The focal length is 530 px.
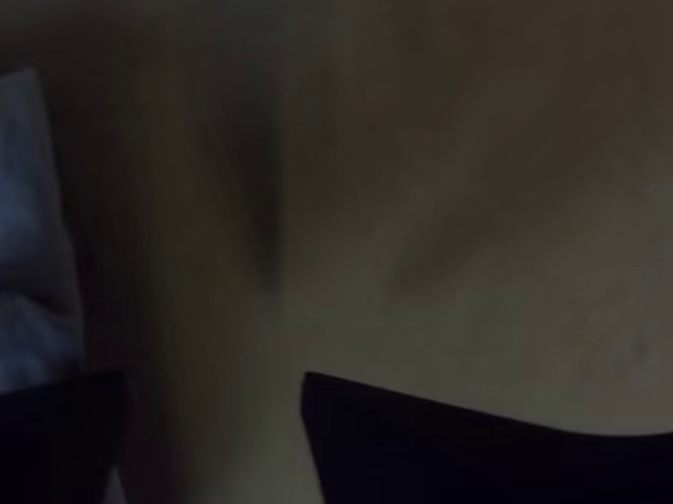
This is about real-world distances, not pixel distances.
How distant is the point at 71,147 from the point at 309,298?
0.07 m

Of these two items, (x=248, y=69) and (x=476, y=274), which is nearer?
(x=248, y=69)

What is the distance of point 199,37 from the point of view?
0.366 feet

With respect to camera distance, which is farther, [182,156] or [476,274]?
[476,274]

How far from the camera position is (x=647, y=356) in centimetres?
16.5

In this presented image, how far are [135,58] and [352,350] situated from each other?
91mm

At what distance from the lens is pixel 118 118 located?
0.366ft

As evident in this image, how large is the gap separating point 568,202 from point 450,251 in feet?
0.13

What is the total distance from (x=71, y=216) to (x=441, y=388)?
0.11 m

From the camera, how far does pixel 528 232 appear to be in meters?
0.14

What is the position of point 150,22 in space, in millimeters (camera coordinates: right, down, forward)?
(-41, -54, 108)

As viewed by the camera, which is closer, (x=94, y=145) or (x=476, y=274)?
(x=94, y=145)

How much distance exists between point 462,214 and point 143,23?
0.09 metres

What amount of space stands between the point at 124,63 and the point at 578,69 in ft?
0.40

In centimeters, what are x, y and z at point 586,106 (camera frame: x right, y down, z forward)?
(7.4, -4.1, 13.6)

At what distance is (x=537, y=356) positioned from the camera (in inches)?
5.98

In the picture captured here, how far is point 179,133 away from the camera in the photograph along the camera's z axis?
0.380 feet

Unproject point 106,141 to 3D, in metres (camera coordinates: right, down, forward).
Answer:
(-0.053, -0.026, 0.112)

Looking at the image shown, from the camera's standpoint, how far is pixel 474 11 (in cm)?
12.4

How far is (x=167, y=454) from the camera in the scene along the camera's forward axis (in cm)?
13.5

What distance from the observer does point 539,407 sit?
0.16 m
